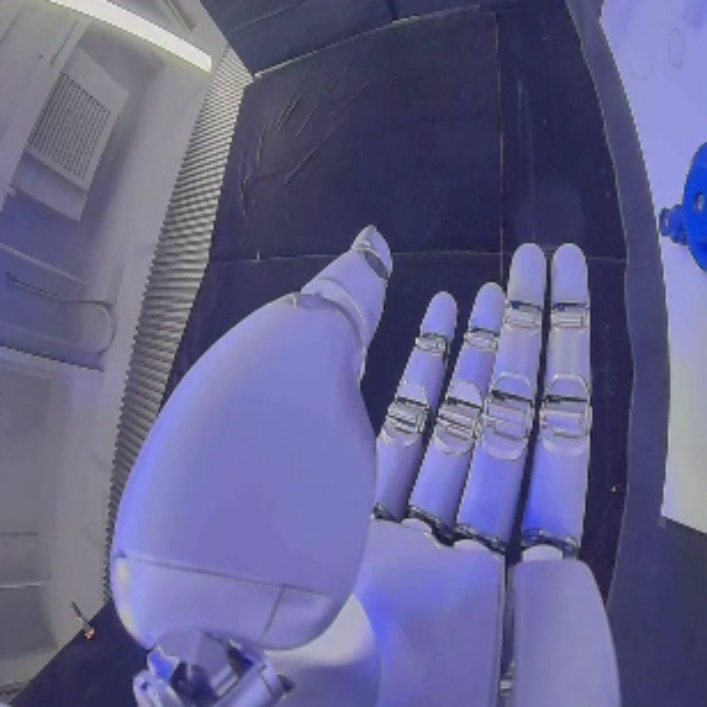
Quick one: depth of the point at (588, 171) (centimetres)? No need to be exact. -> About 61 cm.
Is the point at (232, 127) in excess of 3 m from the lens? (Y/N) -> N
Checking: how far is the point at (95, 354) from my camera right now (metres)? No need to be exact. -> About 1.35 m from the camera.
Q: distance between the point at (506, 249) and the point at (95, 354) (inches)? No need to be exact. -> Somewhere around 76 in.
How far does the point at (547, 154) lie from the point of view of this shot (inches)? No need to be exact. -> Depth: 26 in.
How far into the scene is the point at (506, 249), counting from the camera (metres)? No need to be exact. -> 0.68 m or so.
